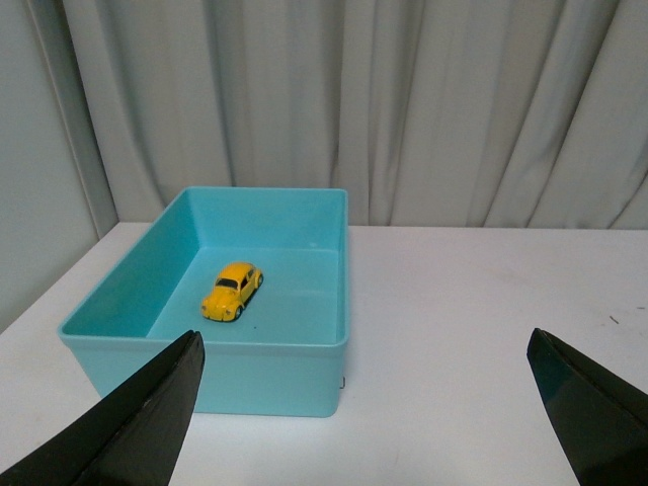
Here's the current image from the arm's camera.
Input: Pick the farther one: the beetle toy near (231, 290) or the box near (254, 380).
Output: beetle toy
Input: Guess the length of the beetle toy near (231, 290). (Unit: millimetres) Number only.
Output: 82
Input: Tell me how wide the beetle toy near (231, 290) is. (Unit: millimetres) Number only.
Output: 43
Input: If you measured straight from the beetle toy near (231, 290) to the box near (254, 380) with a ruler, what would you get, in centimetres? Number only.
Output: 15.0
